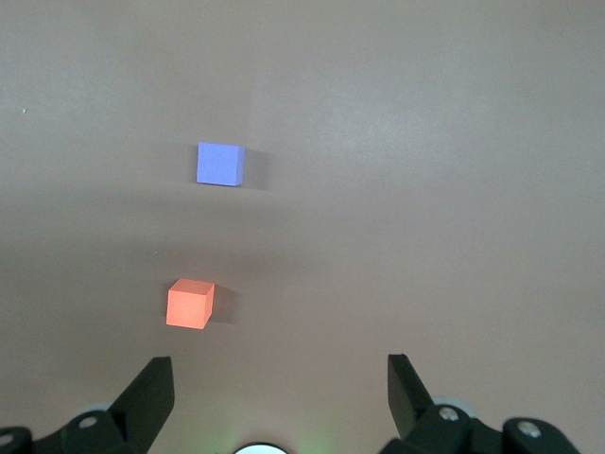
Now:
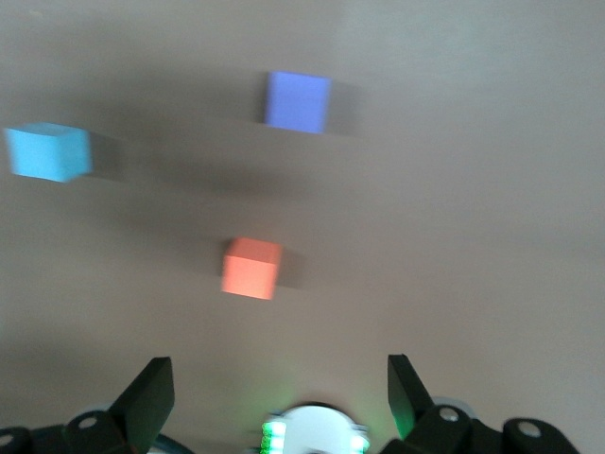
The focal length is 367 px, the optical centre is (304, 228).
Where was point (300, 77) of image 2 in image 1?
[216, 145]
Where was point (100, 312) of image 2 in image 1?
[52, 363]
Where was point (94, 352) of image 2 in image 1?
[41, 408]
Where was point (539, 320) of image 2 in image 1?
[442, 335]
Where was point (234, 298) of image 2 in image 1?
[178, 337]
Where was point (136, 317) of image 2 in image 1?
[86, 365]
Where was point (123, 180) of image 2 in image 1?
[81, 235]
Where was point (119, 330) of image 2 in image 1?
[69, 381]
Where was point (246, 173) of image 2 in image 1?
[183, 223]
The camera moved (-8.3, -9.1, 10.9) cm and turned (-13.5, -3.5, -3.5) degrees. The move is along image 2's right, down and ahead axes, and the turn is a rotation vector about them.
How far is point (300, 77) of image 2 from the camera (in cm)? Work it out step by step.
Match in image 1: (216, 145)
Lens distortion: small
Without the rotation = (216, 145) rotated by (13.5, 3.5, 3.5) degrees = (241, 44)
Disparity in x = 241 - 300 = -59 px
Pixels from centre = 241 - 304 = -63 px
Depth = (focal length · move right - pixels from centre · move ahead) / disparity = (367 · (-8.3) - (-63) · 10.9) / (-59) = (-3046.1 - (-686.7)) / (-59) = -2359.4 / (-59) = 40.0 cm
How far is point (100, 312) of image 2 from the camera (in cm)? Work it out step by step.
Match in image 1: (52, 363)
Lens distortion: small
Without the rotation = (52, 363) rotated by (13.5, 3.5, 3.5) degrees = (91, 255)
Disparity in y = 255 - 312 = -57 px
Pixels from centre = 255 - 228 = 27 px
Depth = (focal length · move down - pixels from centre · move ahead) / disparity = (367 · (-9.1) - 27 · 10.9) / (-57) = (-3339.7 - 294.3) / (-57) = -3634 / (-57) = 63.8 cm
